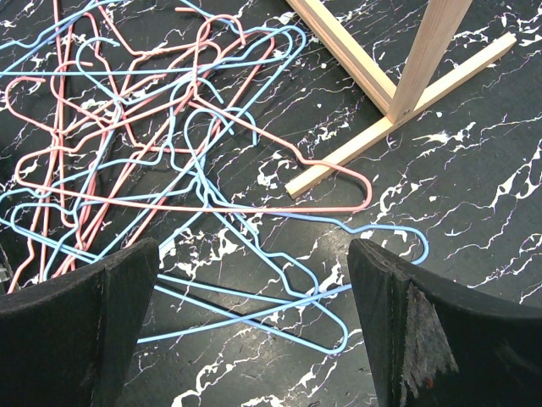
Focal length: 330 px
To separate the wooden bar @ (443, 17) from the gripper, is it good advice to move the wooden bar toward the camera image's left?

no

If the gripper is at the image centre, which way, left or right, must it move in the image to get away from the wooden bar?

left

